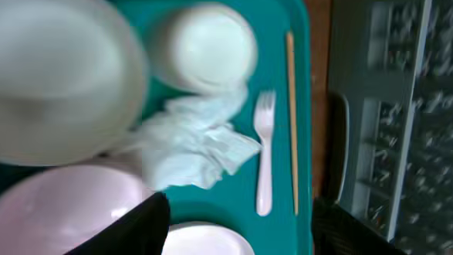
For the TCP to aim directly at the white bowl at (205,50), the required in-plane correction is 2.2 cm to the left and 4.0 cm up.
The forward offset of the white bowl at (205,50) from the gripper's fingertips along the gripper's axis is 8.9 cm.
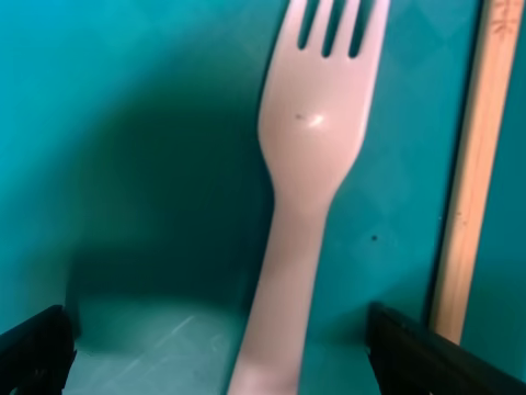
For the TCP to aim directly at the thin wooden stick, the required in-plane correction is 6.4 cm to the right and 4.0 cm up.
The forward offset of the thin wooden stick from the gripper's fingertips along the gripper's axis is 1.0 cm.
